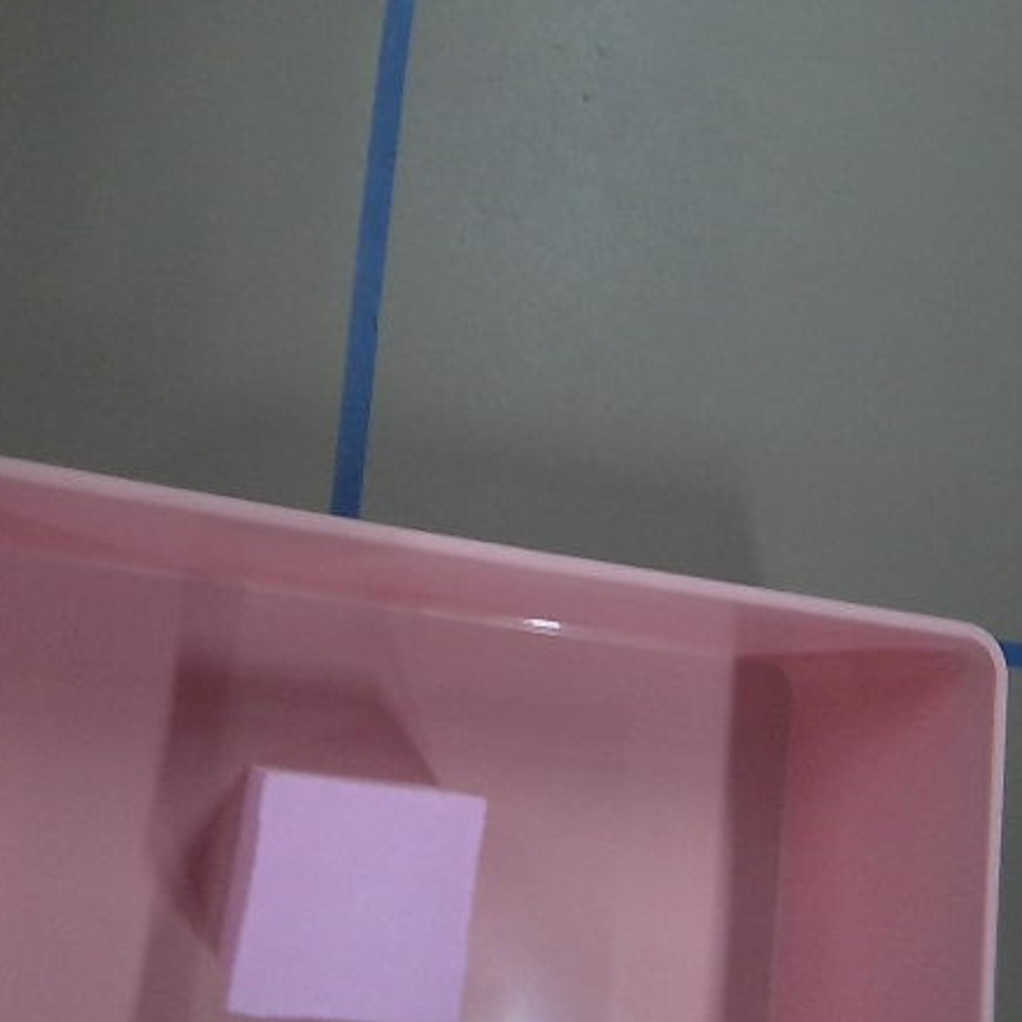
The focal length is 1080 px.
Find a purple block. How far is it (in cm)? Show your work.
Position in the image: (352, 871)
Endpoints: (335, 1019), (365, 781)
Span in pixels = √((365 − 335)² + (1019 − 781)²) = 240 px
Actual span ≈ 6.3 cm
Depth = focal length × actual span / span in pixels = 1080 × 6.3 / 240 = 28.4 cm
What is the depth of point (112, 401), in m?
0.35
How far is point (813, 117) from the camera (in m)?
0.45
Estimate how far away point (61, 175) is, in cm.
35.2
